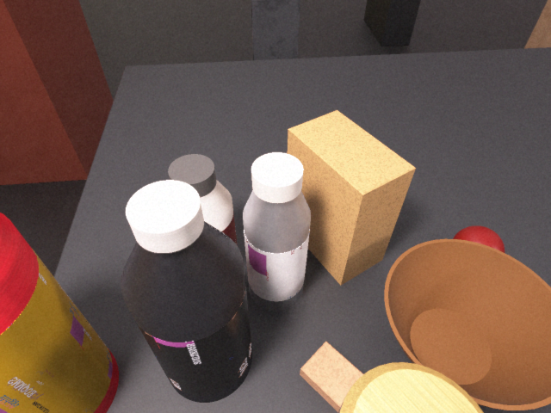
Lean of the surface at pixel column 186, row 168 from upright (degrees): 90
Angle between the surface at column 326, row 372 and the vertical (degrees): 90
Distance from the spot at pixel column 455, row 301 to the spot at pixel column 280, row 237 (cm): 16.0
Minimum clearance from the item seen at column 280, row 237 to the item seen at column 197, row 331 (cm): 2.2
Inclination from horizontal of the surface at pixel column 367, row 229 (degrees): 90
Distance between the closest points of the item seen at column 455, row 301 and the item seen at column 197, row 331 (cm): 8.7
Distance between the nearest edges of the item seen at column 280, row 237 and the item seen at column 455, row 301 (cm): 5.6
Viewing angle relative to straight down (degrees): 43
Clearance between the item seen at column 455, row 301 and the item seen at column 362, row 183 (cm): 2.4
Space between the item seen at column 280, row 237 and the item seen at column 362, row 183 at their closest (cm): 2.2
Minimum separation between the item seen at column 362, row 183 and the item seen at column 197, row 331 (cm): 8.6
